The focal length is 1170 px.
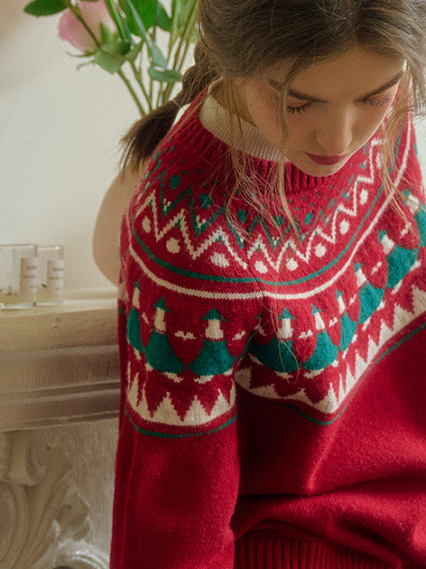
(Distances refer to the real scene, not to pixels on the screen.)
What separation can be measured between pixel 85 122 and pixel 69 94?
1.5 inches

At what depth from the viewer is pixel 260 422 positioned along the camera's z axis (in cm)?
107

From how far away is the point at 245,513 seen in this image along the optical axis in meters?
1.05

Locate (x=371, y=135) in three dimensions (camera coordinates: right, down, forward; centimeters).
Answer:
(14, -13, 101)

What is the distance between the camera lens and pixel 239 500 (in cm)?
107

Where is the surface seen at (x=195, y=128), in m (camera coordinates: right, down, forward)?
(-0.01, -0.14, 1.04)

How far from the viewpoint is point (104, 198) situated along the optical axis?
138 centimetres

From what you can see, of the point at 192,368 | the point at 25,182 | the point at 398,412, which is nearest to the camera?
the point at 192,368

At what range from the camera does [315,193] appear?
1.08 metres

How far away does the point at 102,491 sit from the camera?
1.30 meters

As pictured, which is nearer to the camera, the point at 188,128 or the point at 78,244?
the point at 188,128

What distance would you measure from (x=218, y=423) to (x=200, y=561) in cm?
11

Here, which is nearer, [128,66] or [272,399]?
[272,399]

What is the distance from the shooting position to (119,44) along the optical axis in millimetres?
1364

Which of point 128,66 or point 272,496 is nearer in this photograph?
point 272,496

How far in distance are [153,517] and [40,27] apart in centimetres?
76

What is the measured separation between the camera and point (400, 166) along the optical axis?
119 centimetres

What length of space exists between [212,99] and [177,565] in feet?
1.32

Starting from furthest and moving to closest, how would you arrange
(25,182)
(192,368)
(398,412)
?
(25,182) > (398,412) > (192,368)

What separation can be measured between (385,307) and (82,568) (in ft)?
1.46

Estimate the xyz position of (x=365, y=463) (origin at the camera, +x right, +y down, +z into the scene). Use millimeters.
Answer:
(143, 168, 1084)

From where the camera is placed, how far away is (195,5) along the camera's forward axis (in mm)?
1395

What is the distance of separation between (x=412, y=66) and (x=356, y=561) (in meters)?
0.45
